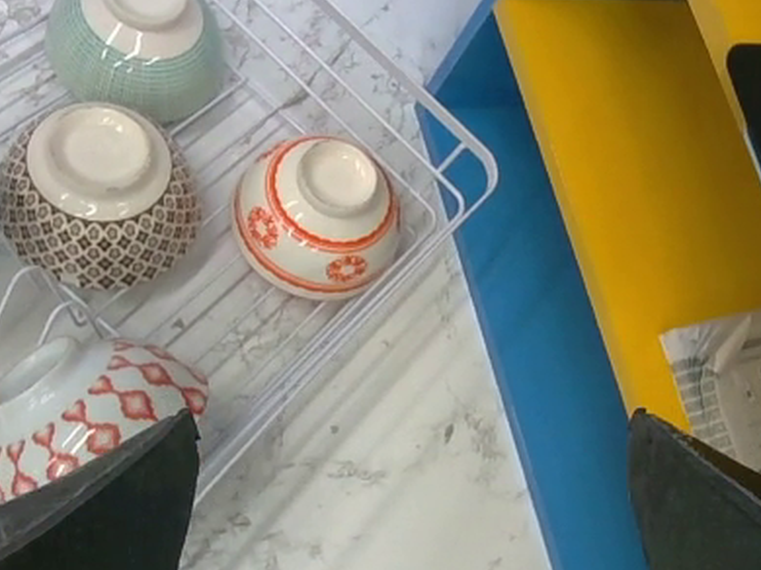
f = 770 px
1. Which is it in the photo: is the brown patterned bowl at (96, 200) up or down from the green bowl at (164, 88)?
down
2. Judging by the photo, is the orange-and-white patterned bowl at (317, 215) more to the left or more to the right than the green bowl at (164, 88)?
right
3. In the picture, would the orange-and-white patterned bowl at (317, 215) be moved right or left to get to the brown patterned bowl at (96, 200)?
left
